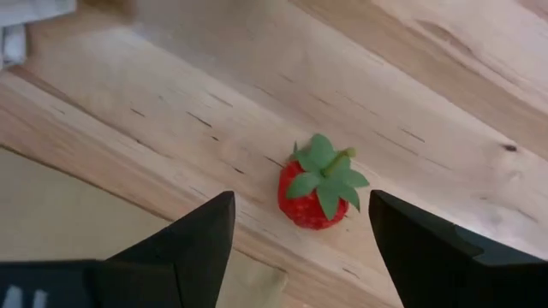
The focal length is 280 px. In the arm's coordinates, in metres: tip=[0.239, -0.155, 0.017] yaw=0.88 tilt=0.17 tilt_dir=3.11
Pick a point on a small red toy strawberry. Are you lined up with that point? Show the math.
Small red toy strawberry: at (320, 180)
Going straight down, the gripper lands at: (306, 188)
Error right in the image ≈ 0.006 m
Error up in the image ≈ 0.002 m
Image right, in the arm's axes = (cos(yaw), sin(yaw)) = (cos(0.88), sin(0.88)) = (0.637, 0.771)
Image up, in the arm's axes = (-sin(yaw), cos(yaw)) = (-0.771, 0.637)
Move = error right * image right + error up * image up = 0.006 * (0.637, 0.771) + 0.002 * (-0.771, 0.637) = (0.002, 0.006) m
Goal = tip + move = (0.239, -0.155) + (0.002, 0.006) = (0.241, -0.149) m
Length of the move = sqrt(0.002^2 + 0.006^2) = 0.006 m
Lined up (within 0.02 m)? 0.006 < 0.02, so yes
